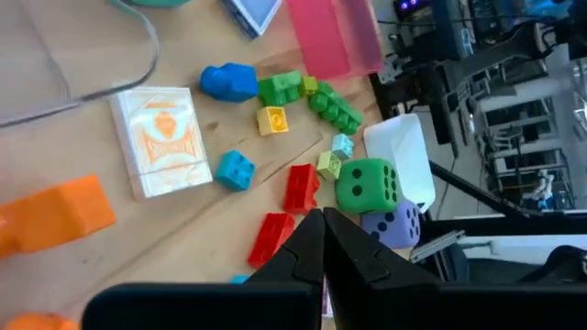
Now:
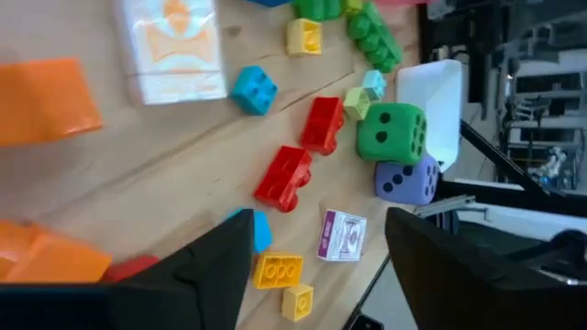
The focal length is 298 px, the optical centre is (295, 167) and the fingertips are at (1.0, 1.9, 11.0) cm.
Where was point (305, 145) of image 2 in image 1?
[288, 209]
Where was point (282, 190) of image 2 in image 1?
[272, 252]
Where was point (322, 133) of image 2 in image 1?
[301, 196]
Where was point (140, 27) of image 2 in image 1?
[139, 138]
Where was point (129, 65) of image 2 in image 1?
[132, 169]
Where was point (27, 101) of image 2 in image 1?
[60, 212]
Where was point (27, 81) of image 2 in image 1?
[62, 197]
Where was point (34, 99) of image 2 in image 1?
[66, 211]
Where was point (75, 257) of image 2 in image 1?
out of view
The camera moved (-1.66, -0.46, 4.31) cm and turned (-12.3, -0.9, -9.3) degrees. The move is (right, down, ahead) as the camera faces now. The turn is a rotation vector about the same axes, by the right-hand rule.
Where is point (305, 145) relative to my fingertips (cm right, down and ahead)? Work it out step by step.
In image 1: (288, 209)
Lens distortion: small
Without the rotation = (288, 209) rotated by (12.3, 0.9, 9.3) degrees = (291, 144)
Disparity in x = 291 - 305 = -14 px
Pixels from centre = 291 - 295 = -4 px
Depth = (focal length * move right - pixels from centre * move ahead) / disparity = (298 * (-1.66) - (-4) * 4.31) / (-14) = (-494.68 - (-17.24)) / (-14) = -477.44 / (-14) = 34.1 cm
Right of the camera = (x - centre x) * depth / focal length = (305 - 295) * 34.1 / 298 = 1.1 cm
Down from the camera = (y - centre y) * depth / focal length = (145 - 167) * 34.1 / 298 = -2.5 cm
From the fingertips = (right, down, depth) - fingertips = (1.1, -2.5, 34.1) - (1.0, 1.9, 11.0) = (0.1, -4.4, 23.1) cm
Is that point where the fingertips would close? no
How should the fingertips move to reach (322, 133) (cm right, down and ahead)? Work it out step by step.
In image 1: (301, 196)
Lens distortion: small
Without the rotation = (301, 196) rotated by (12.3, 0.9, 9.3) degrees = (306, 133)
Disparity in x = 306 - 322 = -16 px
Pixels from centre = 306 - 295 = 11 px
Depth = (focal length * move right - pixels from centre * move ahead) / disparity = (298 * (-1.66) - 11 * 4.31) / (-16) = (-494.68 - 47.41) / (-16) = -542.09 / (-16) = 33.9 cm
Right of the camera = (x - centre x) * depth / focal length = (322 - 295) * 33.9 / 298 = 3.1 cm
Down from the camera = (y - centre y) * depth / focal length = (133 - 167) * 33.9 / 298 = -3.9 cm
From the fingertips = (right, down, depth) - fingertips = (3.1, -3.9, 33.9) - (1.0, 1.9, 11.0) = (2.1, -5.8, 22.9) cm
Is that point where the fingertips would close? no
